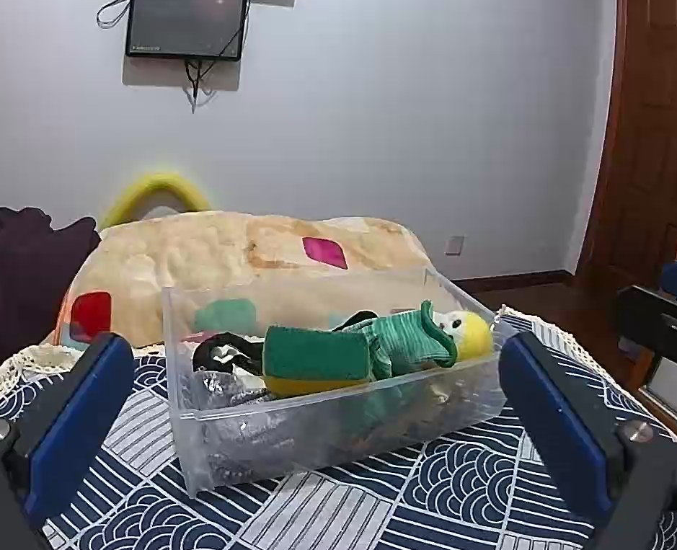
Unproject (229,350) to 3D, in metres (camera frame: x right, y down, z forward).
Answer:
(-0.083, 0.060, 0.334)

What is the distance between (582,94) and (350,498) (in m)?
2.406

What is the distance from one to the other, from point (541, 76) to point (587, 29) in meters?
0.480

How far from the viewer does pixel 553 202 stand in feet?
7.155

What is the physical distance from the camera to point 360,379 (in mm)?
262

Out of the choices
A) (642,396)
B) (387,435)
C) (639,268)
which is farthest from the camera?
(639,268)

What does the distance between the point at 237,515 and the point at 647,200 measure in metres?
2.319

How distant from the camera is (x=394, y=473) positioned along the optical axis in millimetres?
285

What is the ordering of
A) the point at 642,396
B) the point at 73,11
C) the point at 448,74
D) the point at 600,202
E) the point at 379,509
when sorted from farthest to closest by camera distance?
the point at 600,202 > the point at 448,74 > the point at 642,396 > the point at 73,11 > the point at 379,509

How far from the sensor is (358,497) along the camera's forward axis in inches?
10.43

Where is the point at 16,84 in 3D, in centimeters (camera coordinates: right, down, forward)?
(-113.2, -62.4, 114.1)

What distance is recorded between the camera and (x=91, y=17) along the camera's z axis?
1.145 m

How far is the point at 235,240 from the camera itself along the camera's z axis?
0.823m

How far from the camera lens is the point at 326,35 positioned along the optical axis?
1.450 metres

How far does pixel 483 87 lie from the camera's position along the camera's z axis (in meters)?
1.753

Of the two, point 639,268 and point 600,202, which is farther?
point 600,202

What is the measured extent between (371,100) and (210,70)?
627mm

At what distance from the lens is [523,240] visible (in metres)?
2.206

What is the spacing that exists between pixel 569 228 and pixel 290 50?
1.834 metres

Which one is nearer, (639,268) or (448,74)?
(448,74)

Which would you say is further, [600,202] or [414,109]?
[600,202]

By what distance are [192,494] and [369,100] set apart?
1.601 metres

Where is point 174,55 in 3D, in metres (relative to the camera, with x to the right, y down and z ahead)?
(-0.539, -0.710, 1.254)
